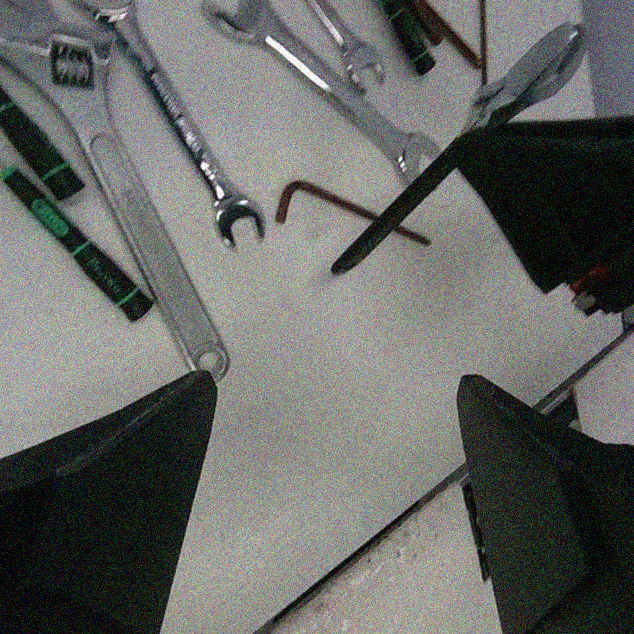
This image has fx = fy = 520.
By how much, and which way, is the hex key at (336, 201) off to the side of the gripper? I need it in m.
left: 0.010 m
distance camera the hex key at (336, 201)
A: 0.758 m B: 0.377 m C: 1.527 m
B
